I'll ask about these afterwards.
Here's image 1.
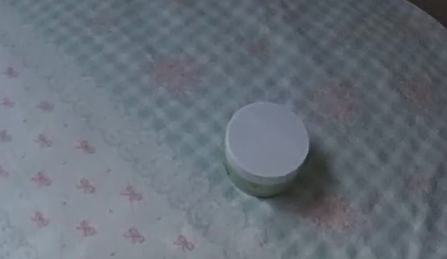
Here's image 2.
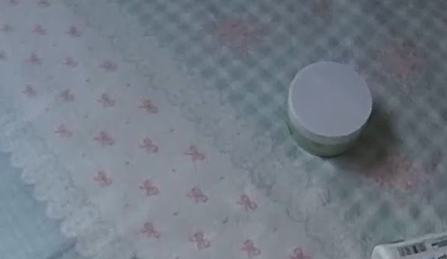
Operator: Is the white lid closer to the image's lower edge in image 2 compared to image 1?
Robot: no
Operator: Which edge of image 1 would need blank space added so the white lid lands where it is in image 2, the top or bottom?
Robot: bottom
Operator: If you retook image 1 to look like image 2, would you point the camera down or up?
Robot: down
